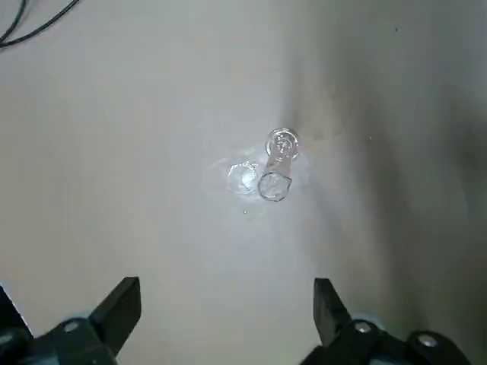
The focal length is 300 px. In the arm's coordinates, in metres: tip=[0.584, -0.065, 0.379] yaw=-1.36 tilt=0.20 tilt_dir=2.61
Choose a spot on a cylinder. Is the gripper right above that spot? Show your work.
Cylinder: at (278, 163)
Where the gripper would land: (272, 157)
Gap right in the picture ≈ 0.009 m
Gap up in the picture ≈ -0.011 m
Picture right, in the arm's axes = (cos(yaw), sin(yaw)) = (cos(-1.36), sin(-1.36)) = (0.209, -0.978)
Picture up, in the arm's axes = (-sin(yaw), cos(yaw)) = (0.978, 0.209)
Move = gap right × picture right + gap up × picture up = 0.009 × (0.209, -0.978) + (-0.011) × (0.978, 0.209) = (-0.009, -0.011) m
New position = tip + move = (0.584, -0.065) + (-0.009, -0.011) = (0.575, -0.076) m
Distance to move = √((-0.009)² + (-0.011)²) = 0.014 m
Lined up (within 0.02 m)? 0.014 < 0.02, so yes
